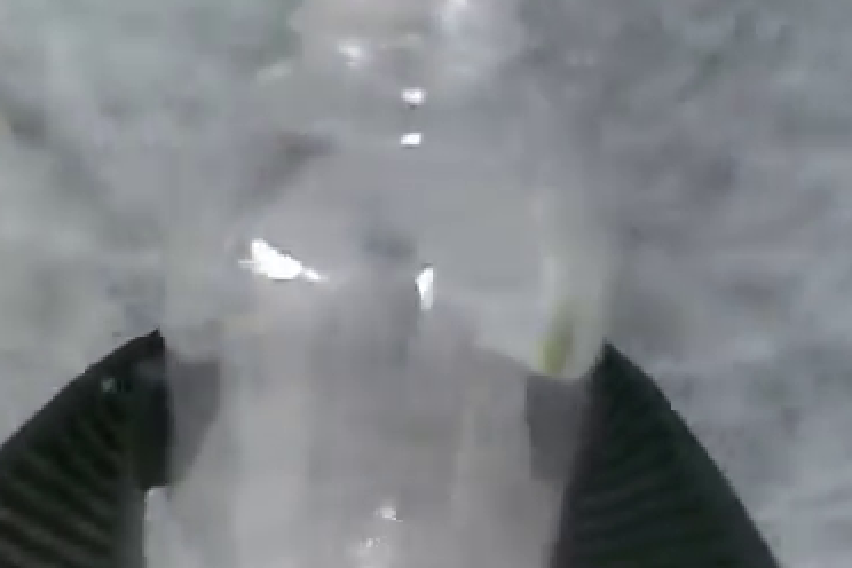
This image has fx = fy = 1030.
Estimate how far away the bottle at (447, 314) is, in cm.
12.2
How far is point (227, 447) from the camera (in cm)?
12.6
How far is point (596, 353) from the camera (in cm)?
12.1
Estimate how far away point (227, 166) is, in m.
0.12
